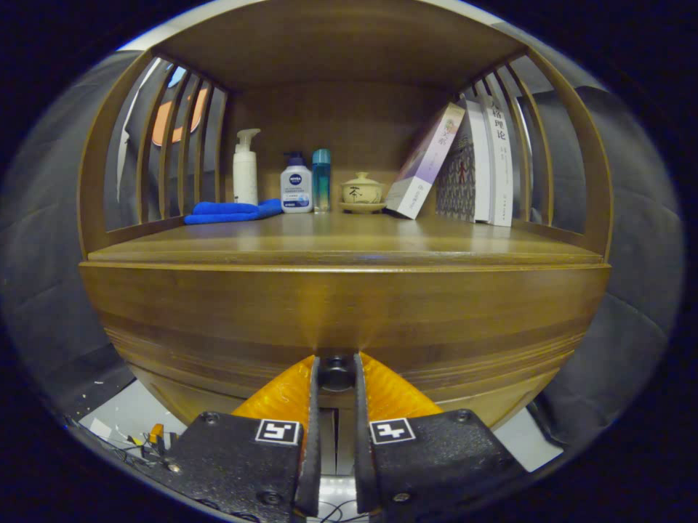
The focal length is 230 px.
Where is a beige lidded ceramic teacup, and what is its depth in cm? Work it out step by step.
Pixel: (363, 190)
Edges: (341, 192), (384, 192)
Size in pixels = 384 - 341 = 43 px
Physical size ~ 7.3 cm
Distance from the camera = focal length * physical size / size in pixels = 230 * 7.3 / 43 = 39.0 cm
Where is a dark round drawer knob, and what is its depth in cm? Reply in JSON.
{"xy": [336, 378], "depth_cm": 11.9}
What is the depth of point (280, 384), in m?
0.101
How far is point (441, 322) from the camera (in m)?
0.127
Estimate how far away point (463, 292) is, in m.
0.121
